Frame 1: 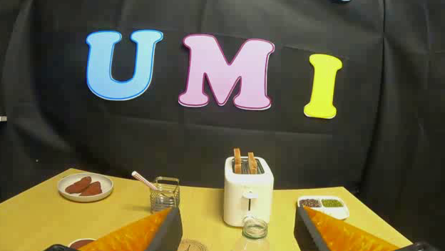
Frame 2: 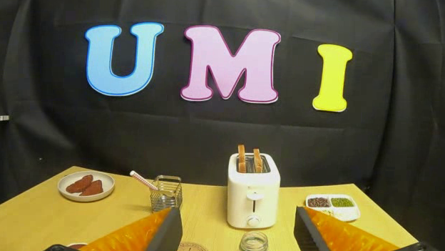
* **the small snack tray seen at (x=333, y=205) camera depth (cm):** 59
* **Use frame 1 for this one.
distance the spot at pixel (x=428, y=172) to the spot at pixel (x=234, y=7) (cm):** 110
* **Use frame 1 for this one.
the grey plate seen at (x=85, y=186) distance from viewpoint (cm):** 65
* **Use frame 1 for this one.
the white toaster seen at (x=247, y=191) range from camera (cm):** 53
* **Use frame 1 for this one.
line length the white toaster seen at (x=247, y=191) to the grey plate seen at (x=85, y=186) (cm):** 53
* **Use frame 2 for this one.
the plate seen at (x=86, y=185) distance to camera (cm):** 64
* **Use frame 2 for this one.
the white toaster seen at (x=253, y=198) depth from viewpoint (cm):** 49
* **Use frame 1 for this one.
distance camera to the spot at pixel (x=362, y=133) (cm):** 91
